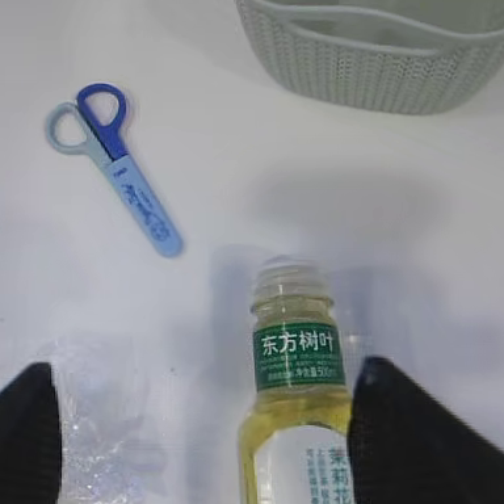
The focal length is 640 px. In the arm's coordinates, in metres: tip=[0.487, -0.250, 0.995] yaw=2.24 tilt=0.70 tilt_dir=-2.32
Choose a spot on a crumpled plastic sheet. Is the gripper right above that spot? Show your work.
Crumpled plastic sheet: pixel (101, 440)
Going straight down, the gripper lands at: (247, 403)
Gap right in the picture ≈ -0.076 m
Gap up in the picture ≈ -0.017 m
Picture right, in the arm's axes = (cos(yaw), sin(yaw)) = (cos(2.24), sin(2.24)) = (-0.620, 0.784)
Picture up, in the arm's axes = (-sin(yaw), cos(yaw)) = (-0.784, -0.620)
Move = gap right · picture right + gap up · picture up = -0.076 · (-0.620, 0.784) + (-0.017) · (-0.784, -0.620) = (0.060, -0.049) m
Target = tip + move = (0.487, -0.250) + (0.060, -0.049) = (0.547, -0.299) m
Distance to move = √(0.060² + (-0.049)²) = 0.077 m
Lined up (within 0.02 m)? 0.077 ≥ 0.02, so no
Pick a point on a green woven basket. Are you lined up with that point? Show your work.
Green woven basket: pixel (389, 20)
Going straight down, the gripper lands at: (247, 403)
Gap right in the picture ≈ 0.068 m
Gap up in the picture ≈ 0.154 m
Picture right, in the arm's axes = (cos(yaw), sin(yaw)) = (cos(2.24), sin(2.24)) = (-0.620, 0.784)
Picture up, in the arm's axes = (-sin(yaw), cos(yaw)) = (-0.784, -0.620)
Move = gap right · picture right + gap up · picture up = 0.068 · (-0.620, 0.784) + 0.154 · (-0.784, -0.620) = (-0.163, -0.042) m
Target = tip + move = (0.487, -0.250) + (-0.163, -0.042) = (0.324, -0.292) m
Distance to move = √((-0.163)² + (-0.042)²) = 0.168 m
Lined up (within 0.02 m)? 0.168 ≥ 0.02, so no
